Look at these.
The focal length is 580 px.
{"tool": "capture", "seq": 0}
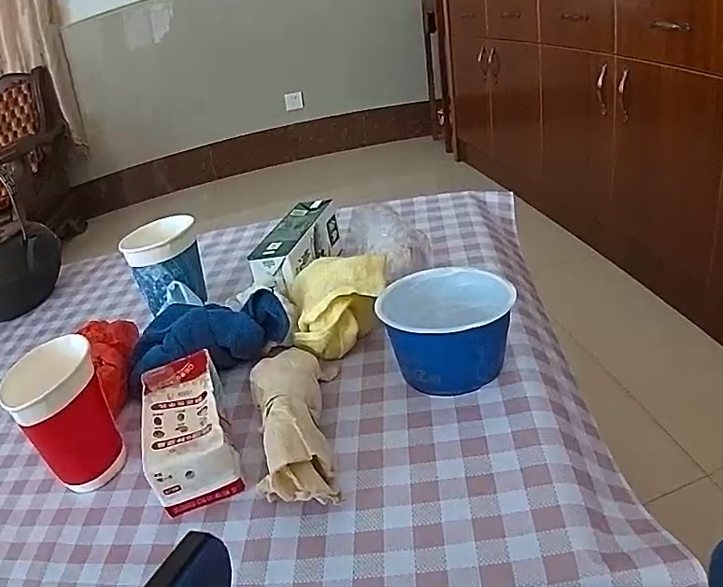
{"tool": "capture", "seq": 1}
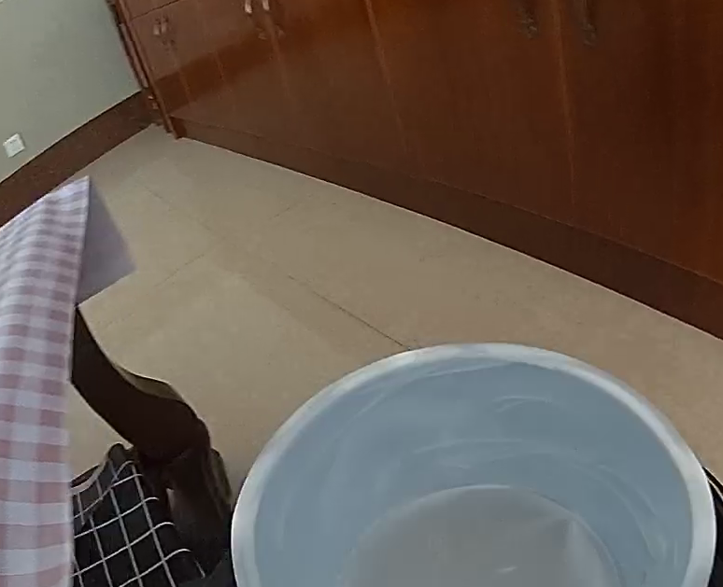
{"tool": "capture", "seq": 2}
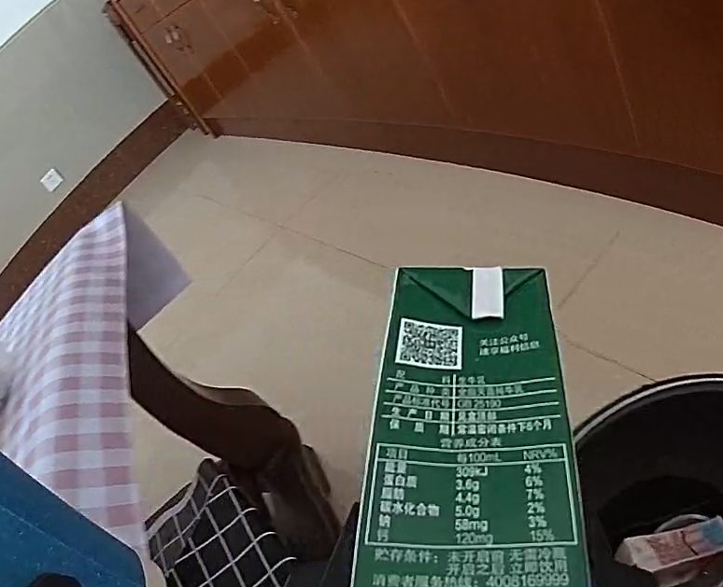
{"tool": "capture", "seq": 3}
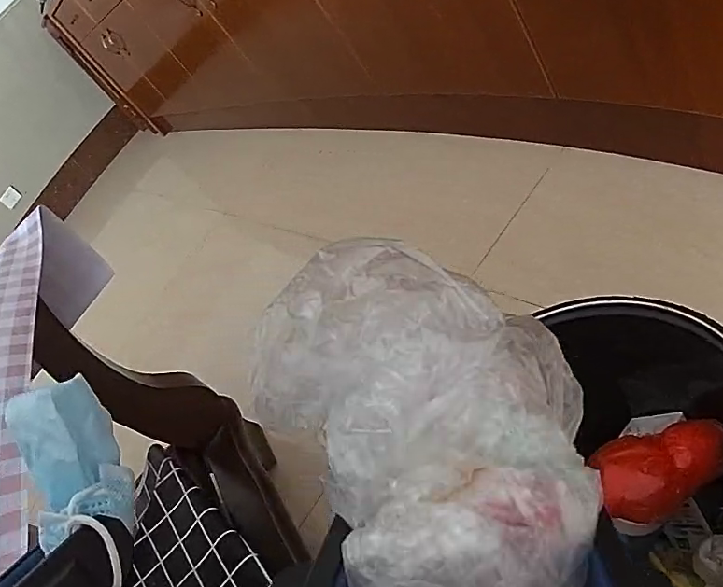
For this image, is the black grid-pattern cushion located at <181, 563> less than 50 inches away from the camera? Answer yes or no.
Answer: Yes
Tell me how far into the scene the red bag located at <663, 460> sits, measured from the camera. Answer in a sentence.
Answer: The red bag located at <663, 460> has a depth from the camera of 12.4 inches.
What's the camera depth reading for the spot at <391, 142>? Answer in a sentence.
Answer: The distance between the camera and the spot at <391, 142> comes out to 43.4 inches.
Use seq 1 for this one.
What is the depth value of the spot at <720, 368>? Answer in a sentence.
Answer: The spot at <720, 368> has a depth from the camera of 25.8 inches.
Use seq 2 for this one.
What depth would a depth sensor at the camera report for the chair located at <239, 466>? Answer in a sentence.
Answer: The estimated depth of the chair located at <239, 466> from the camera is 27.0 inches.
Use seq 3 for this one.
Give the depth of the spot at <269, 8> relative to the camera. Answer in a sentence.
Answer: The camera is separated from the spot at <269, 8> by 38.7 inches.
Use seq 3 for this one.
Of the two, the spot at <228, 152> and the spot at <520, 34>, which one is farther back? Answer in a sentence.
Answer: Of the spot at <228, 152> and the spot at <520, 34>, the one with the larger depth is the spot at <228, 152>.
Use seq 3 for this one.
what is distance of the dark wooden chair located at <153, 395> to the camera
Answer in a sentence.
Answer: Measured from the camera, the dark wooden chair located at <153, 395> is 25.8 inches away.
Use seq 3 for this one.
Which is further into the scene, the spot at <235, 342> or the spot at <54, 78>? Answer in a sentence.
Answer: Of the pair the spot at <235, 342> and the spot at <54, 78>, the one farther out is the spot at <54, 78>.
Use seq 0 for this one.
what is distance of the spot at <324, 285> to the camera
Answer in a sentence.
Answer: The spot at <324, 285> sits 15.5 inches from the camera.
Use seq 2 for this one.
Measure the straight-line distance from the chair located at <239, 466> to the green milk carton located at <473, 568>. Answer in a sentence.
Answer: The green milk carton located at <473, 568> lies at a distance from the chair located at <239, 466> of about 25.7 inches.
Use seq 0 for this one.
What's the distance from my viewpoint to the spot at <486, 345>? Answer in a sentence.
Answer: Seen from the camera, the spot at <486, 345> lies at a depth of 13.0 inches.
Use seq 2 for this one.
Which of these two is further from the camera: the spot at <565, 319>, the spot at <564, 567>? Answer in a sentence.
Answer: Of the spot at <565, 319> and the spot at <564, 567>, the camera is farther from the spot at <565, 319>.
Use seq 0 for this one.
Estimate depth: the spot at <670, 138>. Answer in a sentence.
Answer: The spot at <670, 138> has a depth from the camera of 41.5 inches.
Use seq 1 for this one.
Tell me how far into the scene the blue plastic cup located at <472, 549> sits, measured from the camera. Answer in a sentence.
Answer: The blue plastic cup located at <472, 549> is at a depth of 4.9 inches.
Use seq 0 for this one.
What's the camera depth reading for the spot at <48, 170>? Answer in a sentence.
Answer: From where the picture was taken, the spot at <48, 170> is about 90.3 inches away.
